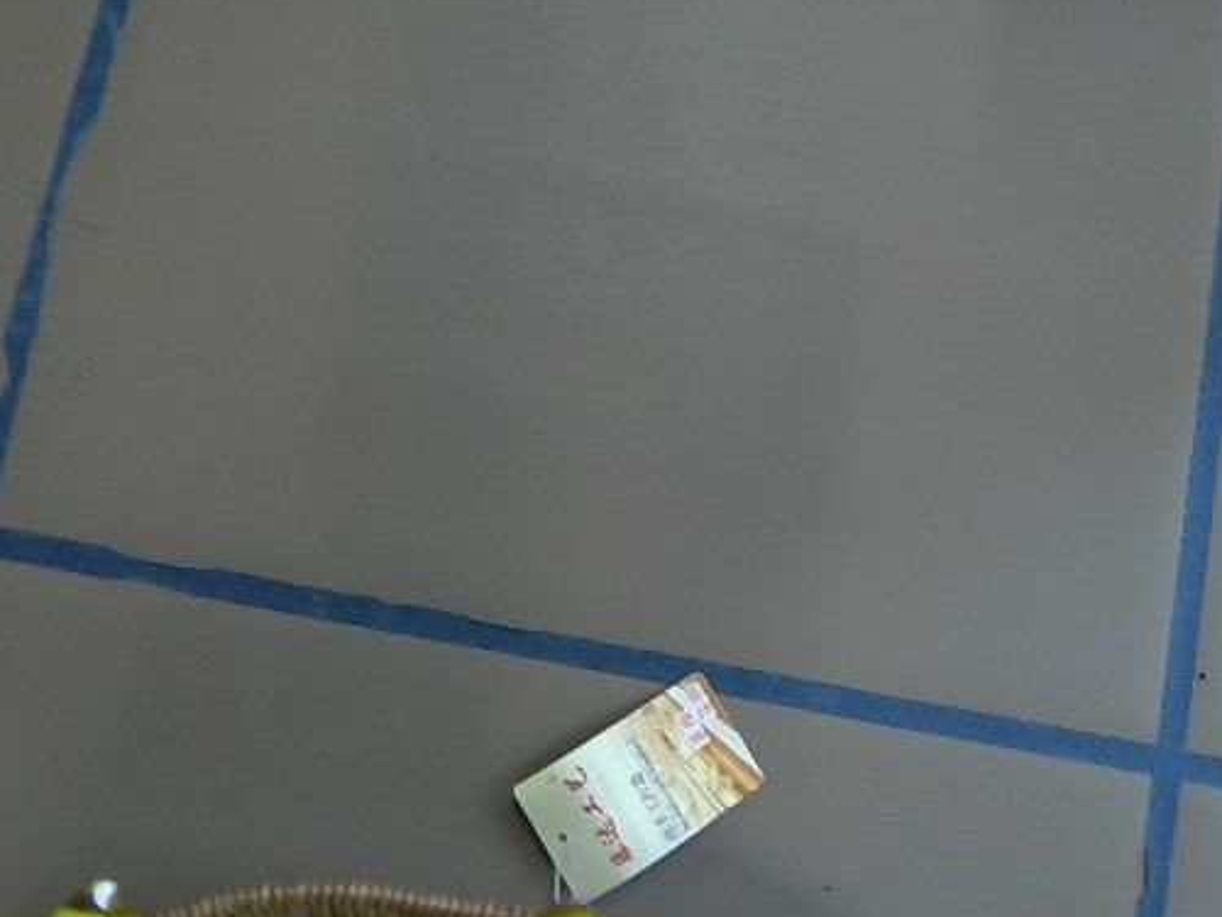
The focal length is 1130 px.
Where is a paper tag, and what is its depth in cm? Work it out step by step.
Location: (643, 783)
Edge pixels: (549, 847), (732, 729)
Span in the image = √((732 − 549)² + (847 − 729)²) = 218 px
Physical span ≈ 7.0 cm
Distance from the camera = focal length × physical span ÷ span in the image = 1130 × 7.0 ÷ 218 = 36.3 cm
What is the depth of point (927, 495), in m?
0.389
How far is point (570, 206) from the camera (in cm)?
39.0
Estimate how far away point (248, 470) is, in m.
0.370
